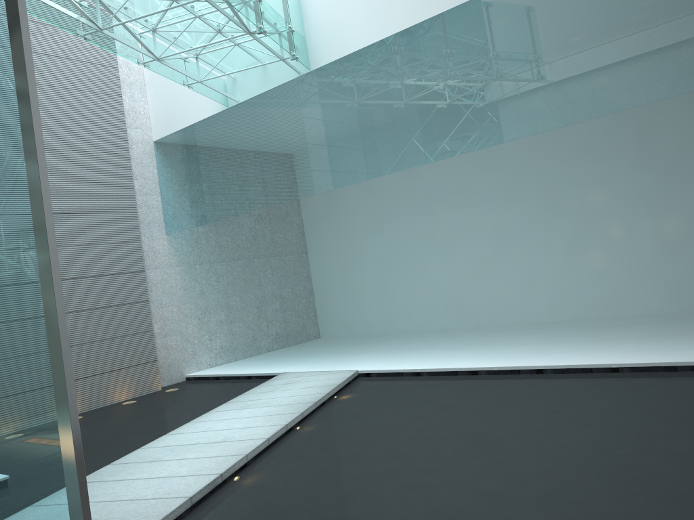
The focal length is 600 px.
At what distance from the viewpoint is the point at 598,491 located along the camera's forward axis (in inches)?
82.7

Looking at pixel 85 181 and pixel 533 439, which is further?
pixel 85 181

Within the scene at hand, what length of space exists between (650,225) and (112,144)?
542cm

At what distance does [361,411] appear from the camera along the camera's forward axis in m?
3.87

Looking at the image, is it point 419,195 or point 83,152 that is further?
point 419,195

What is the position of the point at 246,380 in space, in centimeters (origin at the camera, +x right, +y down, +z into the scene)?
(-100, 140, 598)

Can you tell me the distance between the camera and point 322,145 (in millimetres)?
5265

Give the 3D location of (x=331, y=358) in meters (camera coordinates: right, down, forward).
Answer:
(-0.16, 1.22, 6.16)

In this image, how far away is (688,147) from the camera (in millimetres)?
5539

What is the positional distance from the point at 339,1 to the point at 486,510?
4228mm

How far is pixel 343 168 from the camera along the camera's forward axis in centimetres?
514

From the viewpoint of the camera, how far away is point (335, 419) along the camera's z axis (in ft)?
12.3

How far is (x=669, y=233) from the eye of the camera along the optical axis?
18.6ft

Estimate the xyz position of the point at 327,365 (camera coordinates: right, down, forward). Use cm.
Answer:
(-19, 120, 568)

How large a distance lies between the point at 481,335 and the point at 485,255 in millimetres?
1087

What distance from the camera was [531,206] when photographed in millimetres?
6480

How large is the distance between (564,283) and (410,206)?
2.06m

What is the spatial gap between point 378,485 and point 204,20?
142 inches

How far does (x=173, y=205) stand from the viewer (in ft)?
21.8

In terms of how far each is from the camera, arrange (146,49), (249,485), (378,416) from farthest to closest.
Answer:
(146,49)
(378,416)
(249,485)

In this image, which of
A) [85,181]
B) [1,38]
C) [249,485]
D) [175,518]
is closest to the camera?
[1,38]

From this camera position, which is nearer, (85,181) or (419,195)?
(85,181)

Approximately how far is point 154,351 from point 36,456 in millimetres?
4157
